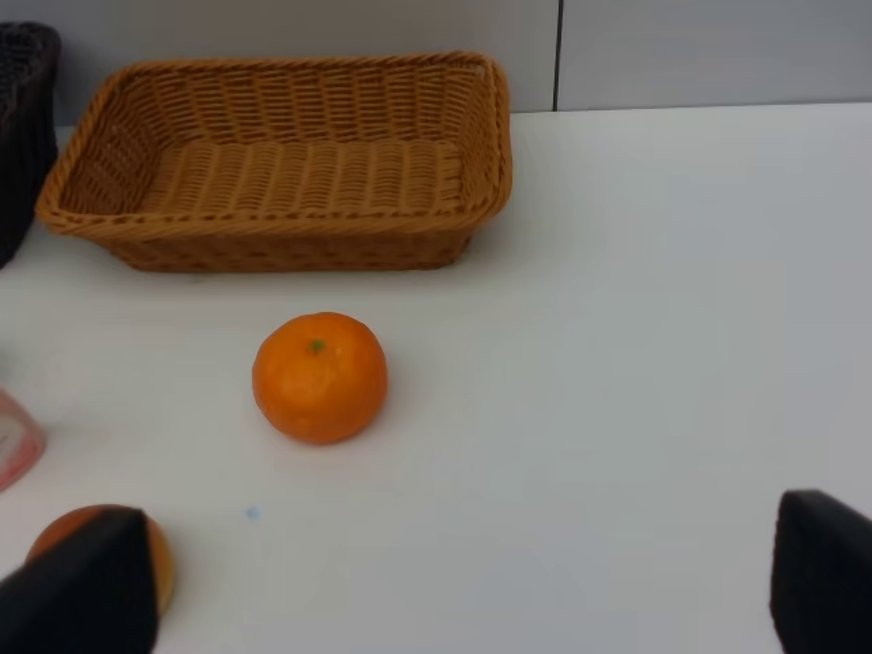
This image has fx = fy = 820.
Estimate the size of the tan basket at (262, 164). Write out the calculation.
Physical size ≈ 29.4 cm
Opposite edges: (51, 173), (510, 158)
Apparent size = sqrt((510 - 51)^2 + (173 - 158)^2) = 459 px
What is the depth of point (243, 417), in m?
0.48
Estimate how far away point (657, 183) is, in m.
0.60
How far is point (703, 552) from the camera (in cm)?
40.5
